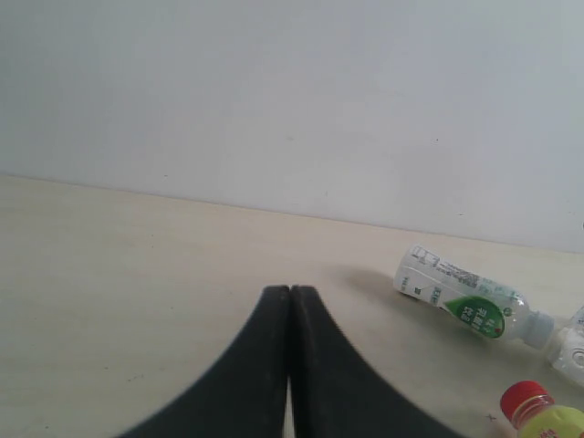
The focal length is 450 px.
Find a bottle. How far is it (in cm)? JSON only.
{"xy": [495, 310], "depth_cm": 50.7}
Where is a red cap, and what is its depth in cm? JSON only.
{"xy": [526, 390], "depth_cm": 38.0}
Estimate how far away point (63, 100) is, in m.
0.601
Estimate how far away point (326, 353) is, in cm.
8.3
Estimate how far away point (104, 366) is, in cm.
37.1
